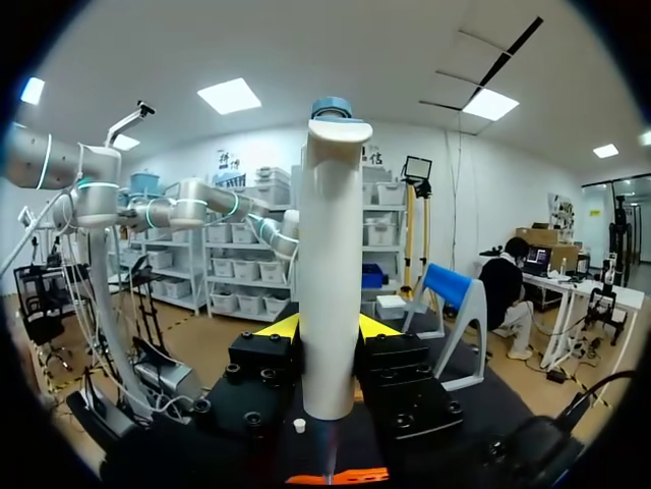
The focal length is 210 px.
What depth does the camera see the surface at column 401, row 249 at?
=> About 2.14 m
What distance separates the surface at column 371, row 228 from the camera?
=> About 2.13 m
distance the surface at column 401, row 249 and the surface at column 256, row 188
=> About 1.68 m
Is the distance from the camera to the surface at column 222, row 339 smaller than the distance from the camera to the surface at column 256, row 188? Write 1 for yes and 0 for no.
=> 1
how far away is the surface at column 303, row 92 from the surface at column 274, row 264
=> About 1.93 m
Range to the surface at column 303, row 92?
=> About 1.98 m
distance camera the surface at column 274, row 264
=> About 2.21 m
